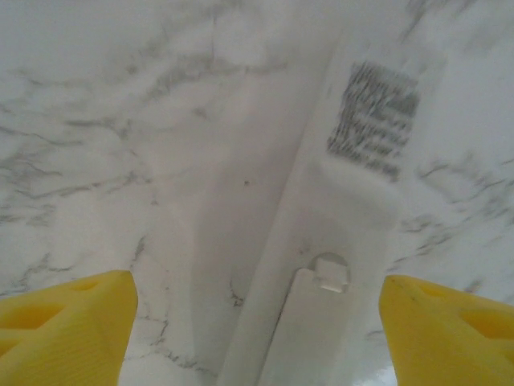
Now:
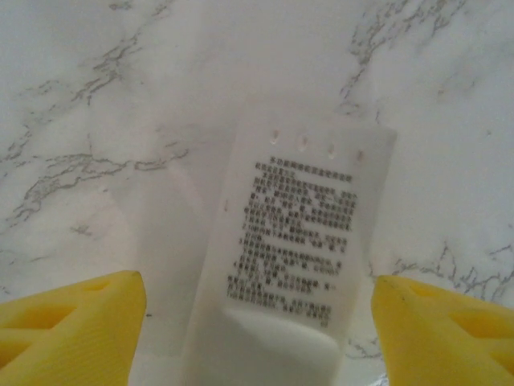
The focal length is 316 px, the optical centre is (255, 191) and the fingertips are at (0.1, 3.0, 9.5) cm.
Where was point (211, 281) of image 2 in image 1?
[315, 142]
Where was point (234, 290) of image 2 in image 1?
[332, 147]
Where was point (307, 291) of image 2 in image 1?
[385, 153]
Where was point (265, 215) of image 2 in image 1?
[357, 99]
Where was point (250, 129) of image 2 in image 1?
[350, 42]
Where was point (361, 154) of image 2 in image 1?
[425, 67]
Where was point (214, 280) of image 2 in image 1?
[318, 140]
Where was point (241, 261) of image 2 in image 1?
[339, 128]
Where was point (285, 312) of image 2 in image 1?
[367, 167]
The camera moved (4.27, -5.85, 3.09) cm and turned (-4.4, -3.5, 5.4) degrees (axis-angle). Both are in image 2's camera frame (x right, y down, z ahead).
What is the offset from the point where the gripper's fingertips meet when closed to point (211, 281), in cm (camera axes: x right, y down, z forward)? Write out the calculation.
Same point in image 1: (315, 142)
Lens distortion: small
Corrected for the turn = (315, 142) rotated by (4.4, 3.5, -5.4) degrees = (330, 109)
Shift in y = 109 - 281 = -172 px
Pixels from centre = 109 - 191 = -82 px
Depth = (focal length * move down - pixels from centre * move ahead) / shift = (316 * (-5.85) - (-82) * 3.09) / (-172) = (-1848.6 - (-253.38)) / (-172) = -1595.22 / (-172) = 9.3 cm
Right of the camera = (x - centre x) * depth / focal length = (211 - 255) * 9.3 / 316 = -1.3 cm
Down from the camera = (y - centre y) * depth / focal length = (281 - 191) * 9.3 / 316 = 2.6 cm
From the fingertips = (right, down, depth) - fingertips = (-1.3, 2.6, 9.3) - (0.1, 3.0, 9.5) = (-1.4, -0.4, -0.2) cm
Between the fingers? yes
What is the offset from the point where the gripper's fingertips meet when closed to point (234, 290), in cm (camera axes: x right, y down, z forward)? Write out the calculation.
Same point in image 1: (332, 147)
Lens distortion: small
Corrected for the turn = (332, 147) rotated by (4.4, 3.5, -5.4) degrees = (348, 113)
Shift in y = 113 - 290 = -177 px
Pixels from centre = 113 - 191 = -78 px
Depth = (focal length * move down - pixels from centre * move ahead) / shift = (316 * (-5.85) - (-78) * 3.09) / (-177) = (-1848.6 - (-241.02)) / (-177) = -1607.58 / (-177) = 9.1 cm
Right of the camera = (x - centre x) * depth / focal length = (234 - 255) * 9.1 / 316 = -0.6 cm
Down from the camera = (y - centre y) * depth / focal length = (290 - 191) * 9.1 / 316 = 2.9 cm
From the fingertips = (right, down, depth) - fingertips = (-0.6, 2.9, 9.1) - (0.1, 3.0, 9.5) = (-0.7, -0.1, -0.4) cm
Between the fingers? yes
